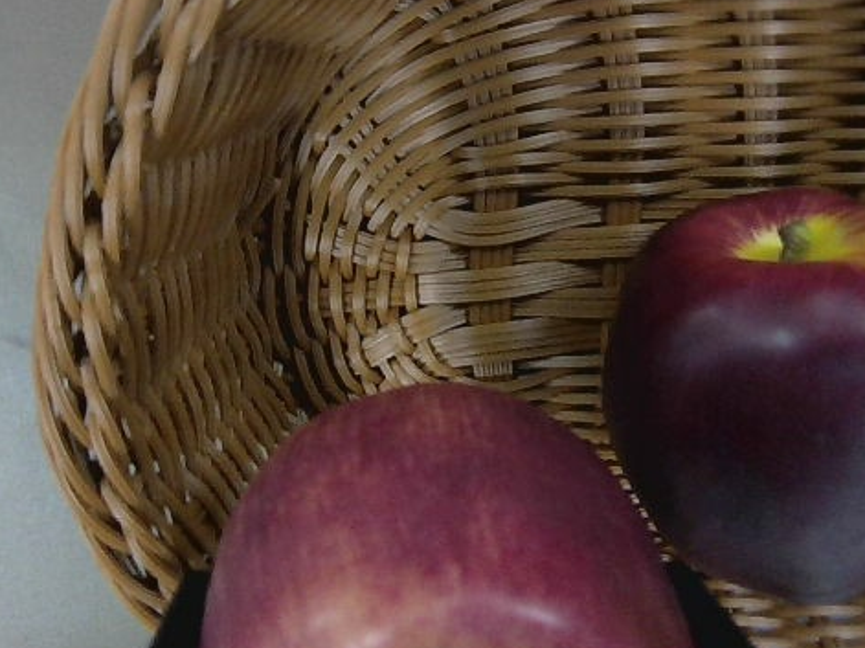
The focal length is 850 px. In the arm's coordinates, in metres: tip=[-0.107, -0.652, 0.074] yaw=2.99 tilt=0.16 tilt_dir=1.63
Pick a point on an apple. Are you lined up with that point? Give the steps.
Apple: pixel (436, 564)
Spot straight below the gripper: (403, 431)
Error right in the picture ~ -0.002 m
Error up in the picture ~ 0.028 m (measured parallel to the ground, though from here the point appears below the landing spot)
Picture right, in the arm's axes = (cos(yaw), sin(yaw)) = (cos(2.99), sin(2.99)) = (-0.989, 0.151)
Picture up, in the arm's axes = (-sin(yaw), cos(yaw)) = (-0.151, -0.989)
Move = error right * picture right + error up * picture up = -0.002 * (-0.989, 0.151) + 0.028 * (-0.151, -0.989) = (-0.002, -0.028) m
Goal = tip + move = (-0.107, -0.652) + (-0.002, -0.028) = (-0.109, -0.680) m
Distance to move = sqrt((-0.002)**2 + (-0.028)**2) = 0.028 m
Lined up (within 0.02 m)? 0.028 >= 0.02, so no
